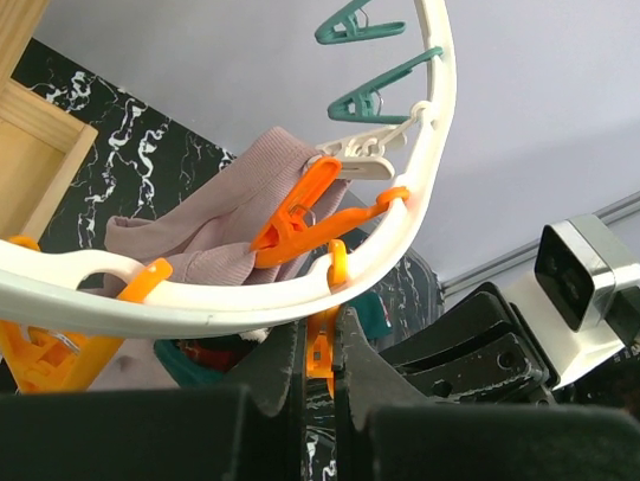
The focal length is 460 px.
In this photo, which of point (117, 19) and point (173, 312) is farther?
point (117, 19)

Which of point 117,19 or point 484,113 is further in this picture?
point 484,113

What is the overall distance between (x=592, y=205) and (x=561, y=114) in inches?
11.22

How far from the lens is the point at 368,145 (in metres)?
0.239

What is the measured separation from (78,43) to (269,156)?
0.502m

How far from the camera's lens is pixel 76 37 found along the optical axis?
24.00 inches

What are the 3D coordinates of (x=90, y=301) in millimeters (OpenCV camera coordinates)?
(-43, 12, 87)

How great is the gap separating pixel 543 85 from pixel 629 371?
1.854ft

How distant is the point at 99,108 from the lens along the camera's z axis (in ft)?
2.078

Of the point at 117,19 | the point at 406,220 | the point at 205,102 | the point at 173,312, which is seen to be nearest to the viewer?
the point at 173,312

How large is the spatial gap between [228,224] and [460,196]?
0.694m

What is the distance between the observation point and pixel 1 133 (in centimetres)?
51.3

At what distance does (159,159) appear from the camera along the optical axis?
66.6 cm

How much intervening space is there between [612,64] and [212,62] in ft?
1.862

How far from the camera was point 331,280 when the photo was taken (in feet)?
0.434

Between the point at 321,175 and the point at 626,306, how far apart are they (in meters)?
0.144

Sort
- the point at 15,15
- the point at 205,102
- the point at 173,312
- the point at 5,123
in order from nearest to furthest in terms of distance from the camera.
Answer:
the point at 173,312 → the point at 15,15 → the point at 5,123 → the point at 205,102

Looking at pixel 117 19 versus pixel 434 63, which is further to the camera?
pixel 117 19

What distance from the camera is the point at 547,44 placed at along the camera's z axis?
63.0 centimetres

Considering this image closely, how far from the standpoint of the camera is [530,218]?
3.126ft

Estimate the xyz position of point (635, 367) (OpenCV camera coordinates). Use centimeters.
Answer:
(16.6, 6.7, 23.4)

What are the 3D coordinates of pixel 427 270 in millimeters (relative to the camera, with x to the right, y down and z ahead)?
(258, 73, 1098)

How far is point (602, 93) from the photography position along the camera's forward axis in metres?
0.696
